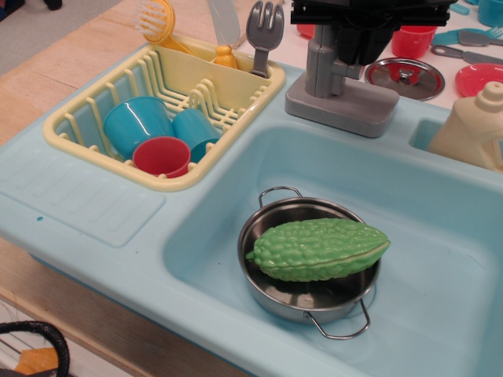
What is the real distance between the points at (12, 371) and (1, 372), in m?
0.005
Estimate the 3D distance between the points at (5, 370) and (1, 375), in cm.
0.3
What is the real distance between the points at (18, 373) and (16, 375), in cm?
0.1
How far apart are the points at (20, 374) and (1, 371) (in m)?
0.01
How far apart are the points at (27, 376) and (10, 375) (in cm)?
1.0
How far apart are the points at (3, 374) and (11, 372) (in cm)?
0.4
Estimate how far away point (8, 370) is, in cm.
26.1
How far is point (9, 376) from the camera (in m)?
0.26
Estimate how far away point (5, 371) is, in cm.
26.1
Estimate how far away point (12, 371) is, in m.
0.26
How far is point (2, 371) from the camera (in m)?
0.26
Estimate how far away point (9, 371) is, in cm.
26.1
